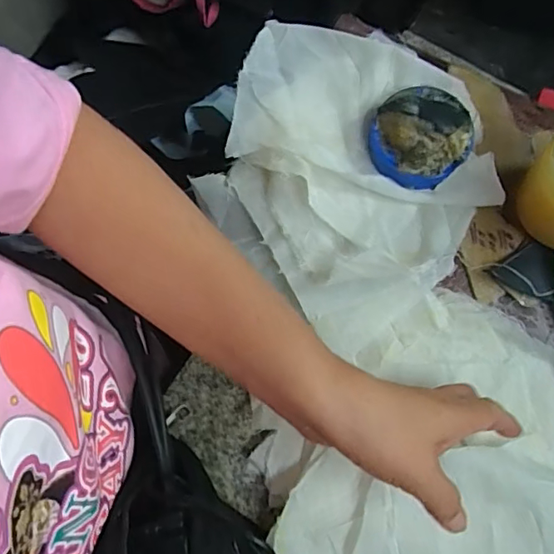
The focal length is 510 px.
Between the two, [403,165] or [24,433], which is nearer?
[24,433]

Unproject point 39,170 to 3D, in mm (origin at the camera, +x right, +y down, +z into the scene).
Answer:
(-116, -52, 251)

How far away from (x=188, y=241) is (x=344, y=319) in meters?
0.15

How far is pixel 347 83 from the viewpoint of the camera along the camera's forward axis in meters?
0.40

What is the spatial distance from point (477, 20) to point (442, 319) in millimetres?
282

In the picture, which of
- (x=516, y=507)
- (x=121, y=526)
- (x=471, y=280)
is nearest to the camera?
(x=121, y=526)

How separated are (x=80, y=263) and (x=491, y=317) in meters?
0.28

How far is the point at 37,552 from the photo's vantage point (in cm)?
24.6

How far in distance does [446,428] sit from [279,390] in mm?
95

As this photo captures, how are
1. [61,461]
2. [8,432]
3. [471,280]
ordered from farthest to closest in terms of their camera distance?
[471,280], [61,461], [8,432]

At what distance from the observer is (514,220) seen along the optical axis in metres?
0.39

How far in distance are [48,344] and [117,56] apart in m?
0.58

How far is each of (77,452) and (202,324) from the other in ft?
0.30

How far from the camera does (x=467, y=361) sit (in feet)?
1.24

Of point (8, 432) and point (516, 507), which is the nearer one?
point (8, 432)

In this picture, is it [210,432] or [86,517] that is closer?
[86,517]

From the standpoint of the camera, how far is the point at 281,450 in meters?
0.37

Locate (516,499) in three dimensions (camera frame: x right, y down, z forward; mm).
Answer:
(158, 147, 339)

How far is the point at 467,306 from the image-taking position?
1.217 feet

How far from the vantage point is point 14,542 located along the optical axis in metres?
0.21

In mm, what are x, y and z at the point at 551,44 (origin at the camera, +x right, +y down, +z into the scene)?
(250, -211, 468)

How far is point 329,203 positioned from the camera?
38.5 centimetres

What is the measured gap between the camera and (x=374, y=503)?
345 millimetres
